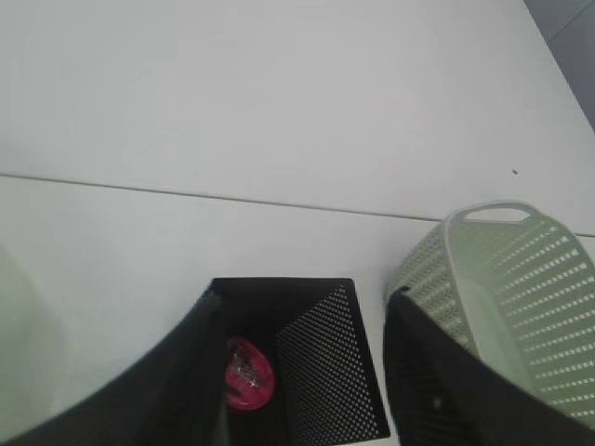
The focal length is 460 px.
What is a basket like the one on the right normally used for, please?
Holding or carrying items
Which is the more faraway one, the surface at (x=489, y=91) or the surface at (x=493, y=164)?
surface at (x=489, y=91)
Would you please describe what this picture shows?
A view from above shows a white surface with a black mesh-sided container holding a small pinkish-red object, a pale green basket to its right, and dark gripper fingers at the bottom.
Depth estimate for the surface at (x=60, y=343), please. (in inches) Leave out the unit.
9.8
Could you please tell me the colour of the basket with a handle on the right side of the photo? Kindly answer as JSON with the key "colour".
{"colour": "pale green"}
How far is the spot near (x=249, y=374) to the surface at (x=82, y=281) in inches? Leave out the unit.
4.4
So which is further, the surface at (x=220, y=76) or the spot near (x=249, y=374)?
surface at (x=220, y=76)
